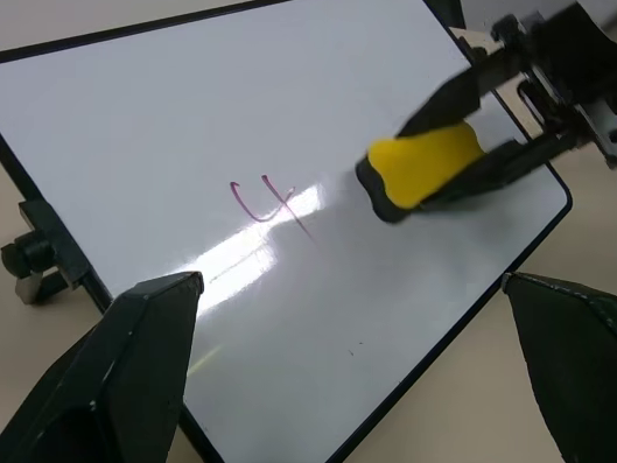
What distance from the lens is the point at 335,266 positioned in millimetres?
208

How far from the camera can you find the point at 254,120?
0.726 ft

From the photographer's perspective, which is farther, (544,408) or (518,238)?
(518,238)

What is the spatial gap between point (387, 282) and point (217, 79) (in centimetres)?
12.5

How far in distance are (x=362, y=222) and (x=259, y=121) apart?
0.069 m

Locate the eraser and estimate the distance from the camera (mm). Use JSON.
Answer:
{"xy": [425, 168], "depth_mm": 226}

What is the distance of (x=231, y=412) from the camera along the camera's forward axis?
0.534 feet

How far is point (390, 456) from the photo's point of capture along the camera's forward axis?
18.1 cm

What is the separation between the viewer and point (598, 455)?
0.069m

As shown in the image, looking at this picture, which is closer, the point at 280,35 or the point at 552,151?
the point at 552,151

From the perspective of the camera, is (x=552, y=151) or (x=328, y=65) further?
(x=328, y=65)

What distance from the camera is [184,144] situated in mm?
200

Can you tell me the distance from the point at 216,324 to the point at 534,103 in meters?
0.178

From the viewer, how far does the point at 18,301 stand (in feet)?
0.845

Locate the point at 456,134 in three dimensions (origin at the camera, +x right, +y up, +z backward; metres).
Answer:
(0.078, 0.051, -0.244)

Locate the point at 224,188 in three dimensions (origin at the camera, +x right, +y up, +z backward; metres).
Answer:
(-0.036, 0.018, -0.200)

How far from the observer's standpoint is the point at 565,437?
78 millimetres

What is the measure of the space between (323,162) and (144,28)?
0.102 meters
